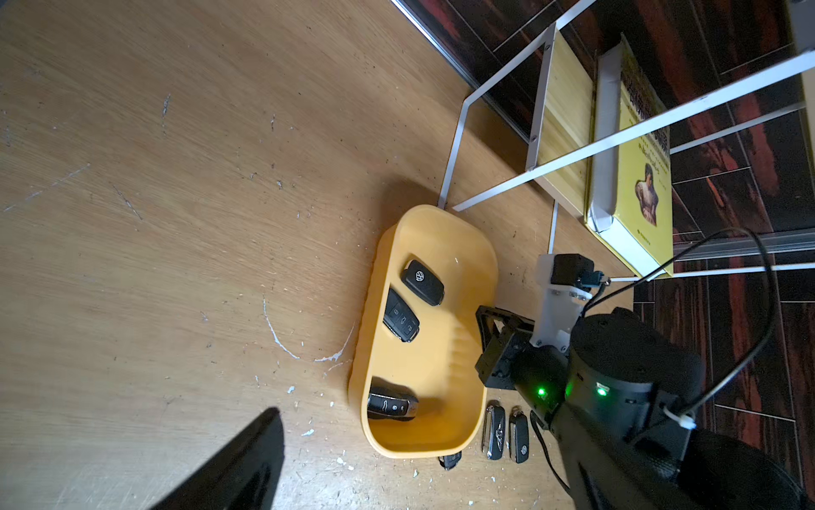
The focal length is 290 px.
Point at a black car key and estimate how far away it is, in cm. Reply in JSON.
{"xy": [420, 280], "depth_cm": 37.6}
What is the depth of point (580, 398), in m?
0.180
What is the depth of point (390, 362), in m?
0.358
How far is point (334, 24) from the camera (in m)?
0.364
